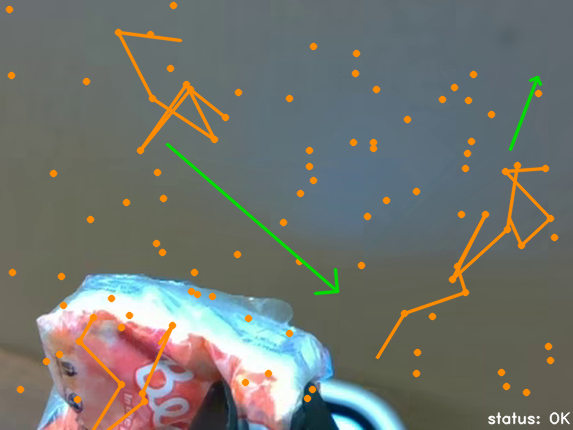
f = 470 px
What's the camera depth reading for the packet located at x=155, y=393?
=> ~9.8 centimetres
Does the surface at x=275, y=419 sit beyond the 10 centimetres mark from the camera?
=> No
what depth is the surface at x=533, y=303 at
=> ~18.5 centimetres
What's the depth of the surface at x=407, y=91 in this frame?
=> ~16.8 centimetres
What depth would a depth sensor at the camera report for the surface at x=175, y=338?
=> ~9.5 centimetres
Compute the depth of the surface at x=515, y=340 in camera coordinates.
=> ~19.3 centimetres
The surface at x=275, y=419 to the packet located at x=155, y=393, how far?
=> ~3.2 centimetres
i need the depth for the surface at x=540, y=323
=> ~18.8 centimetres
